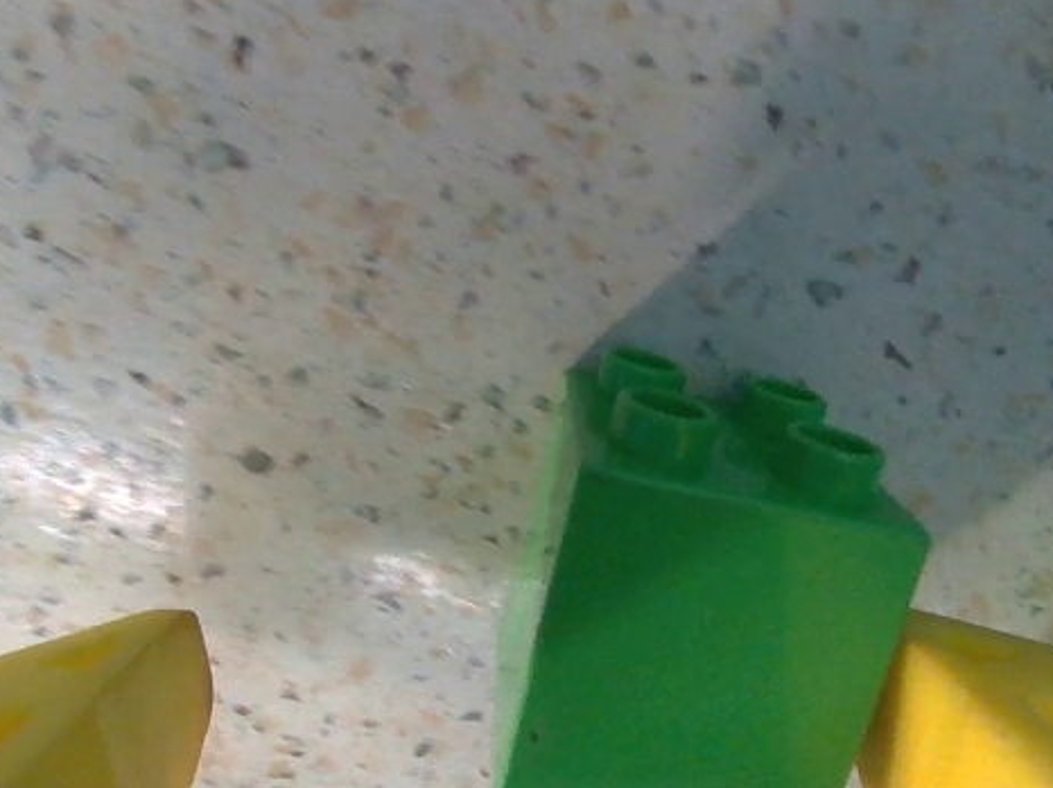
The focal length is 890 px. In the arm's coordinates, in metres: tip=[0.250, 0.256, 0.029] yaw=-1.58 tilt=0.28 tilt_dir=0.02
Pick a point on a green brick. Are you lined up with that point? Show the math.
Green brick: at (701, 644)
Going straight down, the gripper lands at: (524, 655)
Offset right in the image ≈ 0.016 m
Offset up in the image ≈ 0.009 m
Image right, in the arm's axes = (cos(yaw), sin(yaw)) = (cos(-1.58), sin(-1.58)) = (-0.009, -1.000)
Image up, in the arm's axes = (-sin(yaw), cos(yaw)) = (1.000, -0.009)
Move = offset right × image right + offset up × image up = 0.016 × (-0.009, -1.000) + 0.009 × (1.000, -0.009) = (0.009, -0.016) m
New position = tip + move = (0.250, 0.256) + (0.009, -0.016) = (0.259, 0.240) m
Distance to move = √(0.009² + (-0.016)²) = 0.018 m
Lined up (within 0.02 m)? 0.018 < 0.02, so yes
